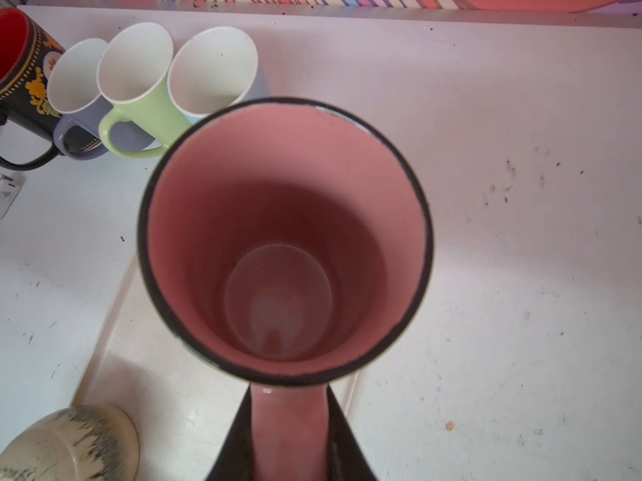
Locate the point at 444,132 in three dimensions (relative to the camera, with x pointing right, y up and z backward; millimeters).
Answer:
(123, 104, -296)

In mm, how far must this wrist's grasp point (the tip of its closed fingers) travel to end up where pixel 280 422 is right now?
23

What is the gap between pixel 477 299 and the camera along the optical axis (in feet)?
0.856

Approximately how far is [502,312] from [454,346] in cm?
4.9

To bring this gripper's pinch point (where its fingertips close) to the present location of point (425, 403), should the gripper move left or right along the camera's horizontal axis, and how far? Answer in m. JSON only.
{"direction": "right", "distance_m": 0.101}

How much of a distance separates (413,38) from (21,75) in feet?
1.388

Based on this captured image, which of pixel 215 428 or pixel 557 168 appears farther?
pixel 557 168

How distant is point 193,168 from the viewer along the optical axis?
0.231 ft

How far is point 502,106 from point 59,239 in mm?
540

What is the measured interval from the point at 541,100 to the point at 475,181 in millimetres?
100

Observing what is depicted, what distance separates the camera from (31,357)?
0.927 ft

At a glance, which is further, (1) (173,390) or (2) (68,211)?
(2) (68,211)

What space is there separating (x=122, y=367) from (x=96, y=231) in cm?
16.4

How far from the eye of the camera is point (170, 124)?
0.835 feet

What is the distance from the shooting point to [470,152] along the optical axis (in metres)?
0.289

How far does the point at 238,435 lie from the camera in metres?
0.062

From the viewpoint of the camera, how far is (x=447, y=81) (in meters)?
0.308

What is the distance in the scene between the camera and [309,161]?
8.7cm

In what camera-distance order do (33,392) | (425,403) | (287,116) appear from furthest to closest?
(33,392)
(425,403)
(287,116)

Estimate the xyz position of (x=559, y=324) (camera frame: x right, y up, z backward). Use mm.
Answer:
(193, -65, -253)

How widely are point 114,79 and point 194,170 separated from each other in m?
0.268

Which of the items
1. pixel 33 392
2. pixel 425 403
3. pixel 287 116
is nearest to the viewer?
pixel 287 116

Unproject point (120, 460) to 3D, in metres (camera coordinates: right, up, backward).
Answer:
(-0.183, -0.189, -0.222)

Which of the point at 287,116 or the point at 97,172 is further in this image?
the point at 97,172

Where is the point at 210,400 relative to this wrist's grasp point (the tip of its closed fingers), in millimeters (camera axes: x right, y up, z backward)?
(-96, -100, -163)

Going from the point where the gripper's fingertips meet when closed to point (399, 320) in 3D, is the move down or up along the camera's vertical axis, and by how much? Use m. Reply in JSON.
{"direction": "up", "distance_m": 0.035}

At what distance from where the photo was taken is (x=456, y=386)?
24.8cm
